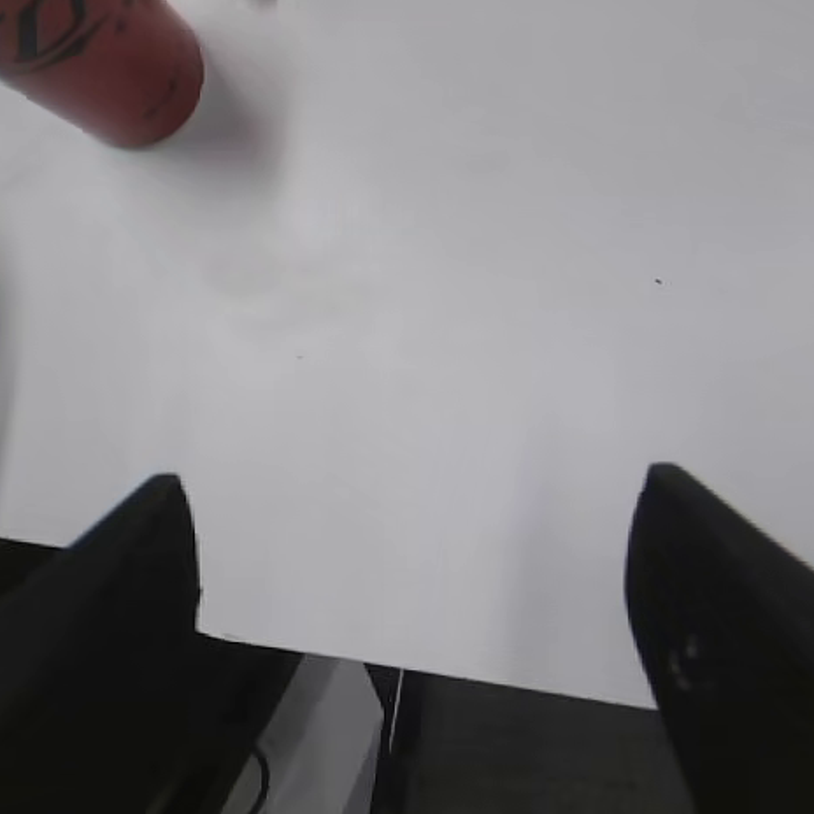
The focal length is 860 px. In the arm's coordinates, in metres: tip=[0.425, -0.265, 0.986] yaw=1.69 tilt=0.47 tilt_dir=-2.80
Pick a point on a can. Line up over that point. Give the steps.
Can: at (90, 42)
Spot straight below the gripper: (462, 446)
Error right in the picture ≈ -0.101 m
Error up in the picture ≈ 0.119 m
Picture right, in the arm's axes = (cos(yaw), sin(yaw)) = (cos(1.69), sin(1.69)) = (-0.119, 0.993)
Picture up, in the arm's axes = (-sin(yaw), cos(yaw)) = (-0.993, -0.119)
Move = error right × picture right + error up × picture up = -0.101 × (-0.119, 0.993) + 0.119 × (-0.993, -0.119) = (-0.106, -0.114) m
Goal = tip + move = (0.425, -0.265) + (-0.106, -0.114) = (0.319, -0.379) m
Length of the move = √((-0.106)² + (-0.114)²) = 0.156 m
Lined up before the move (within 0.02 m)? 0.156 ≥ 0.02, so no
